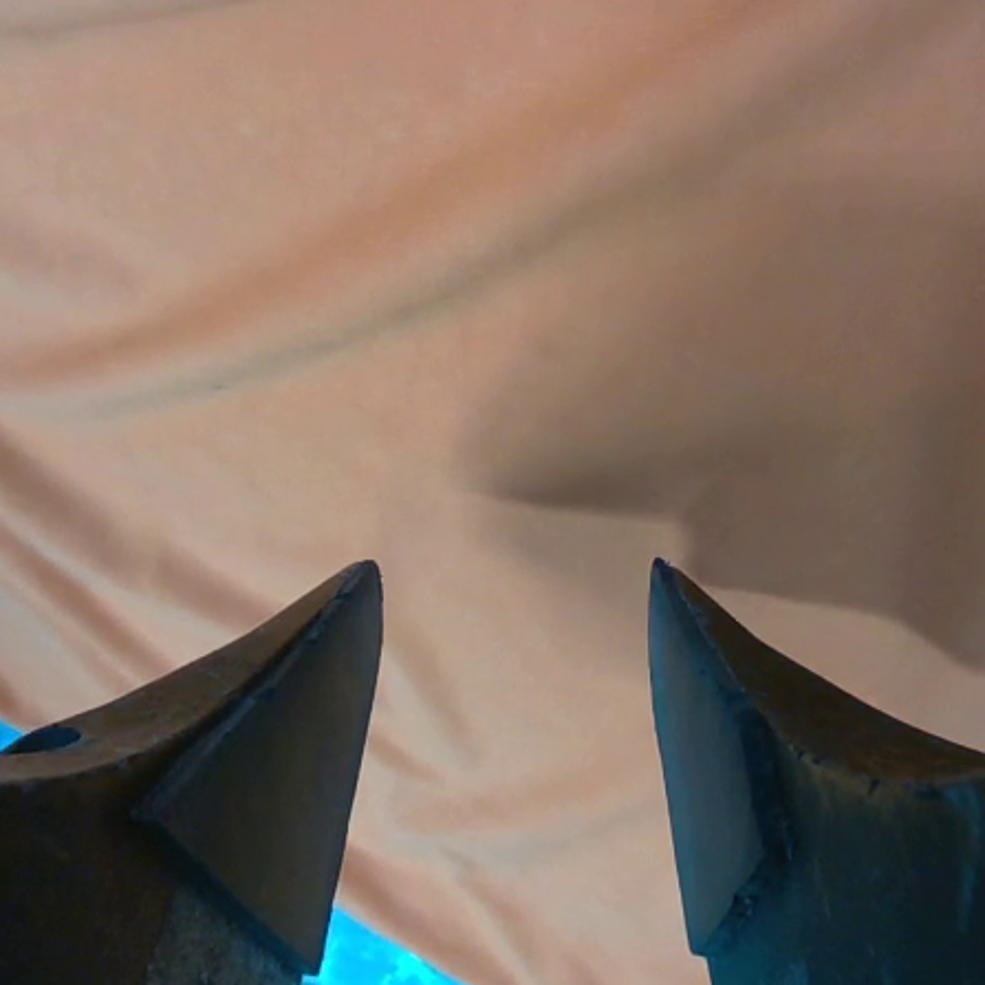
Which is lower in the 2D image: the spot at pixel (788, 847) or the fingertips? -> the spot at pixel (788, 847)
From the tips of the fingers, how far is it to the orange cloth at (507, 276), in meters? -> around 0.051 m
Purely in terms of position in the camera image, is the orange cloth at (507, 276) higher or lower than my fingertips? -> higher
